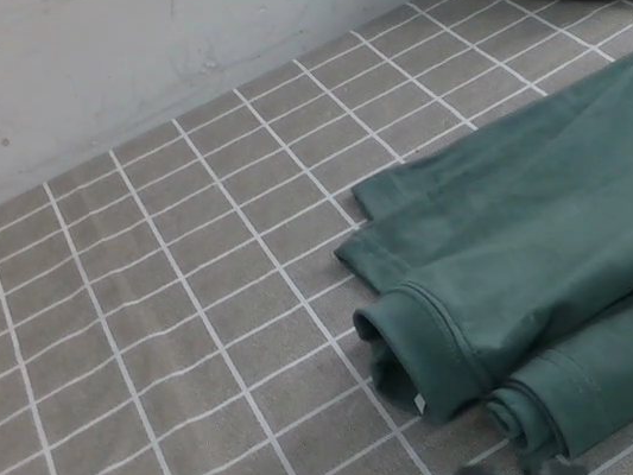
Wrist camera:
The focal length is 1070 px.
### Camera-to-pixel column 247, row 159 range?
70.2 cm.

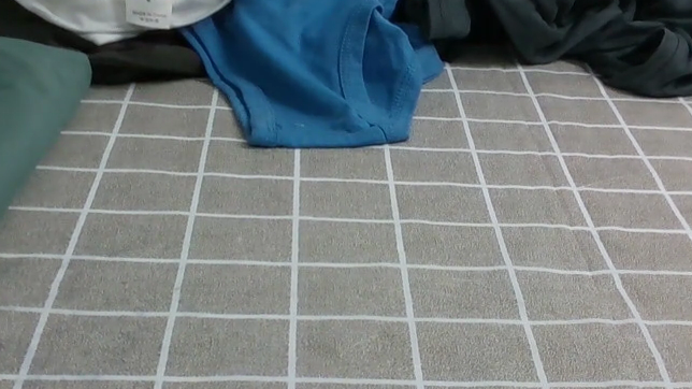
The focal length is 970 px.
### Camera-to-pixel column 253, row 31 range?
57.6 cm.

